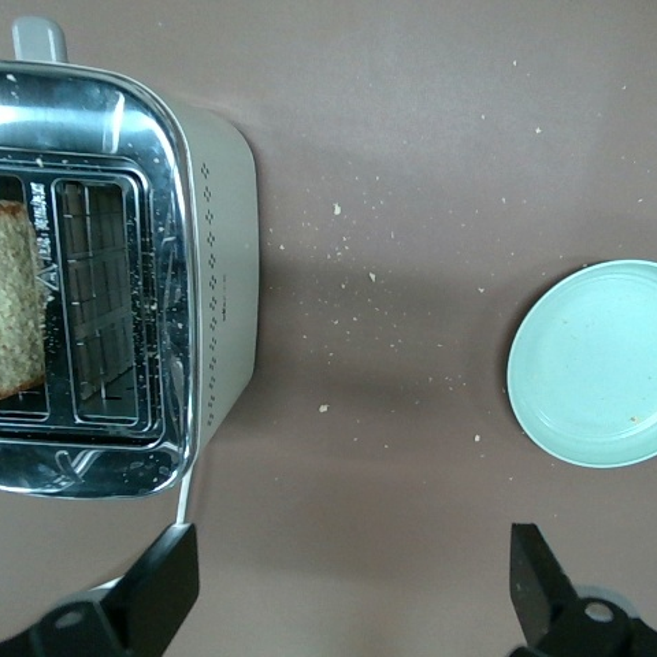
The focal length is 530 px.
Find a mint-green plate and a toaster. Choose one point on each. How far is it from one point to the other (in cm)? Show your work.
Mint-green plate: pixel (617, 356), depth ≈ 49.6 cm
Toaster: pixel (133, 181), depth ≈ 27.3 cm
Gap across the image ≈ 36.1 cm
Depth gap = 49.6 - 27.3 = 22.3 cm
Straight-line distance = √(gap across the image² + depth gap²) = √(36.1² + 22.3²) = 42.4 cm
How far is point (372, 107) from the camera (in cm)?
43.7
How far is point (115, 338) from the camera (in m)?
0.341
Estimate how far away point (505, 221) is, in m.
0.464
